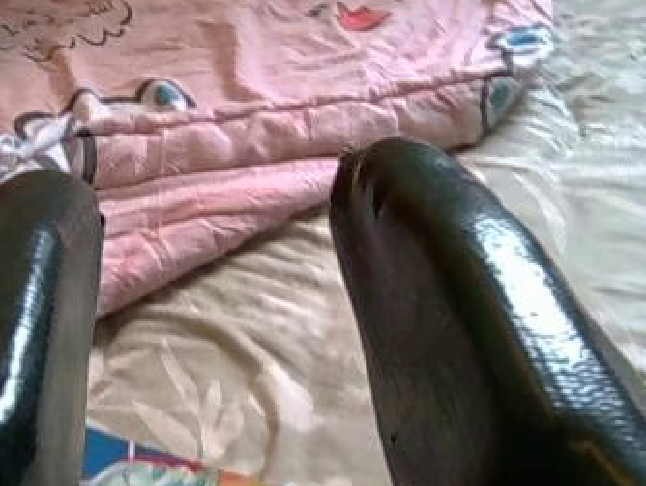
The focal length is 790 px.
Is the surface at x=397, y=80 more distant from the camera than 60 inches? -> No
Quick check: how far is the surface at x=28, y=359 from the surface at x=397, y=80? -> ~26.4 inches
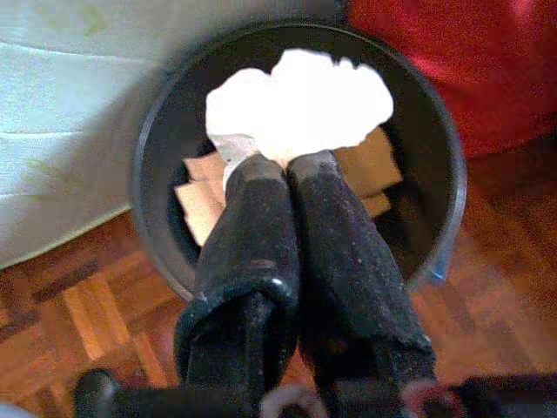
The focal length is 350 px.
Is the surface at x=456, y=279 more distant from the camera than 40 inches? -> No
Quick check: how far is the surface at x=118, y=30 from the surface at x=194, y=175? -> ~6.5 inches
